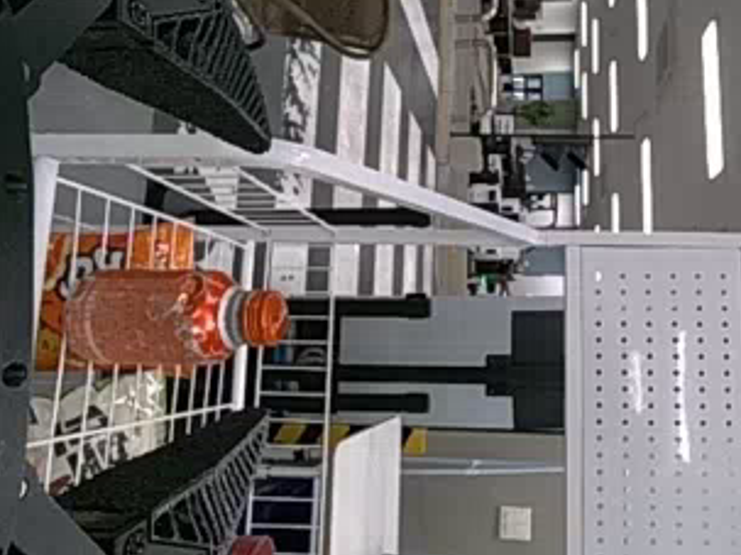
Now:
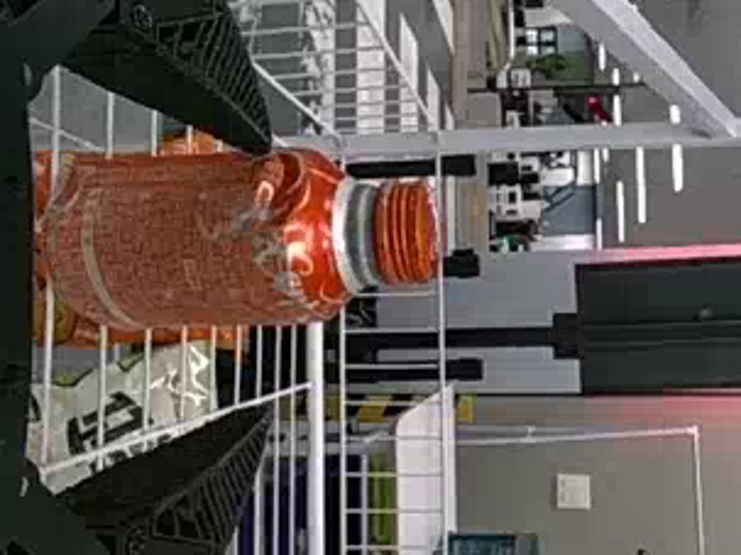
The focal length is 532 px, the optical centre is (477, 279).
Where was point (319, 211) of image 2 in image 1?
[211, 307]
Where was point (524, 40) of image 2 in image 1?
[511, 86]
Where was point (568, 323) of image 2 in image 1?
[500, 364]
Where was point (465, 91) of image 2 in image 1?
[448, 136]
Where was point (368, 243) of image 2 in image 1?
[237, 324]
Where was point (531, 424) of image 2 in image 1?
[477, 457]
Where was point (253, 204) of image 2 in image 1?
[176, 303]
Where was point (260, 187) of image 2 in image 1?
[180, 295]
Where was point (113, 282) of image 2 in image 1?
[99, 340]
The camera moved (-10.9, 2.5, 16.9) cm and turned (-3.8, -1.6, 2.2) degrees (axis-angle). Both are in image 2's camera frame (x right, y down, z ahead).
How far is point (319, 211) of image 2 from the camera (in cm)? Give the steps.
Same point in image 1: (211, 307)
Lens distortion: small
Corrected for the turn = (211, 307) rotated by (3.8, 1.6, -2.2) degrees = (230, 281)
Shift in x = 230 - 319 = -89 px
Pixels from centre = 230 - 477 = -247 px
Depth = (focal length * move right - pixels from centre * move ahead) / shift = (532 * (-10.9) - (-247) * 16.9) / (-89) = (-5798.8 - (-4174.3)) / (-89) = -1624.5 / (-89) = 18.3 cm
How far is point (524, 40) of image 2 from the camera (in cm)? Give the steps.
Same point in image 1: (511, 86)
Lens distortion: small
Corrected for the turn = (511, 86) rotated by (3.8, 1.6, -2.2) degrees = (519, 43)
Shift in x = 519 - 524 = -5 px, too small to triangulate
Estimated depth: about 839.1 cm
